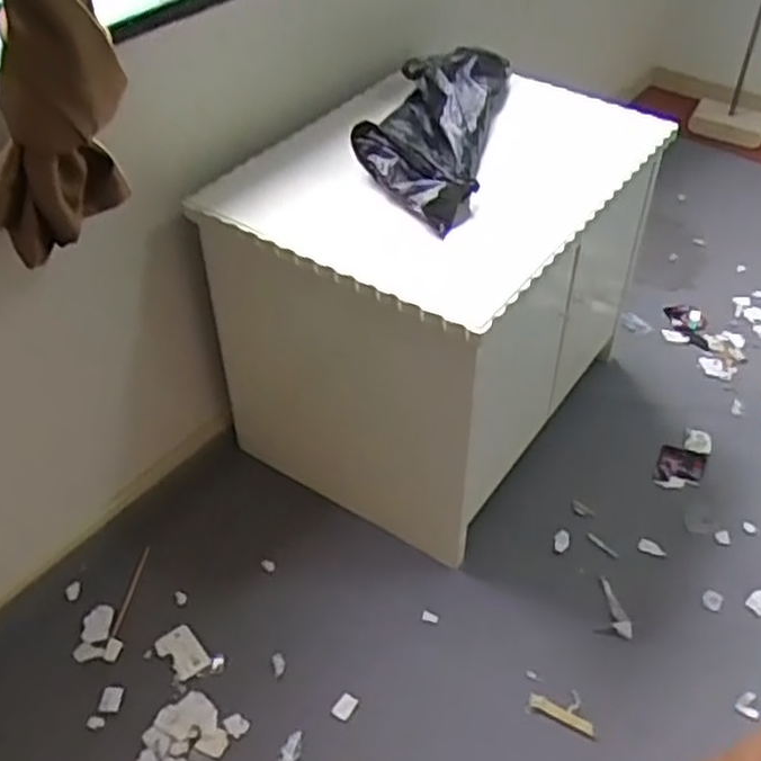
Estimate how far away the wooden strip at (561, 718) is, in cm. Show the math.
Endpoints: (528, 698), (594, 730)
Physical span: about 12.4 cm
Span in the image = sqrt((594 - 528)^2 + (730 - 698)^2) = 73 px
Focal length: about 850 px
Depth = focal length * physical span / span in the image = 850 * 12.4 / 73 = 144.4 cm
